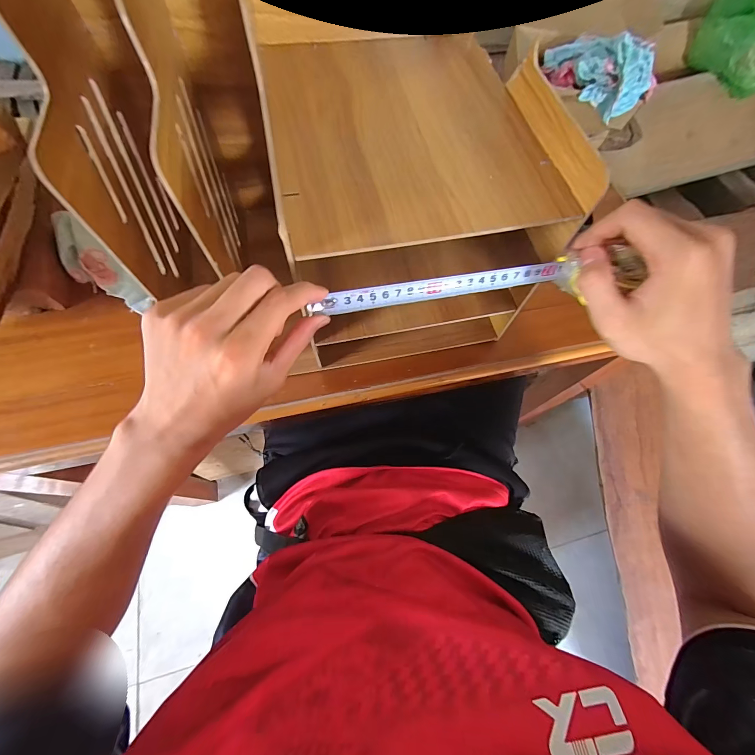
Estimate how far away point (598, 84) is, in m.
0.715
